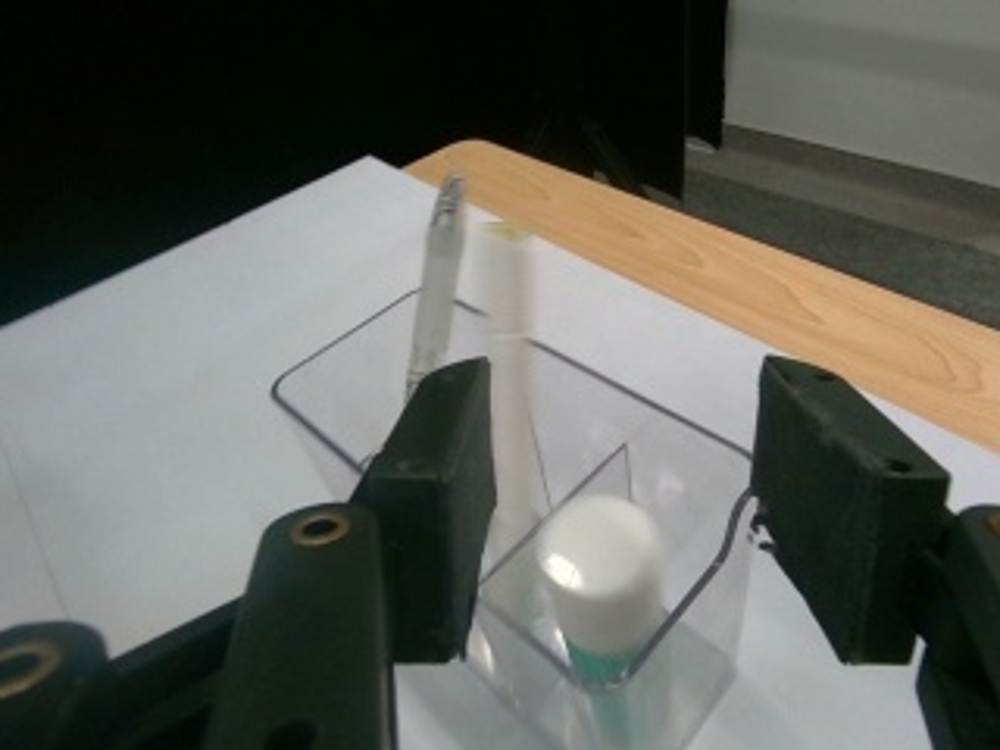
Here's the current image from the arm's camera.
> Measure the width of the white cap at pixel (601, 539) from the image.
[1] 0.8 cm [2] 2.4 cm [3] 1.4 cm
[2]
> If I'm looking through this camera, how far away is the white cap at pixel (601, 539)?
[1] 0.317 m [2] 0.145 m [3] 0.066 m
[2]
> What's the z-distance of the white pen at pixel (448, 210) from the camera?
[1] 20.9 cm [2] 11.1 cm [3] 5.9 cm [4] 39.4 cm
[1]
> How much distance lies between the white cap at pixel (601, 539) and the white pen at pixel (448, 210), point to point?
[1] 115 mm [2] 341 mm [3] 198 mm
[1]
